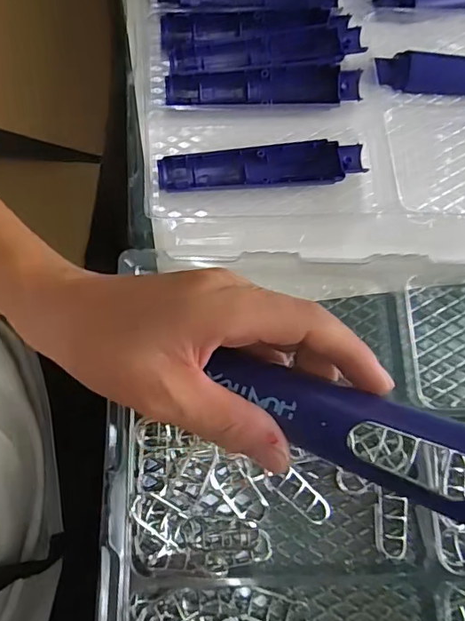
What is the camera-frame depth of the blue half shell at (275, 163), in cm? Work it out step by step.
Edge pixels: (157, 171), (361, 160)
Actual size parallel to the image plane ~ 17.1 cm
Size in the image = sqrt((361 - 157)**2 + (171 - 160)**2) = 204 px
Focal length ~ 500 px
Depth = focal length * actual size / size in the image = 500 * 17.1 / 204 = 41.9 cm
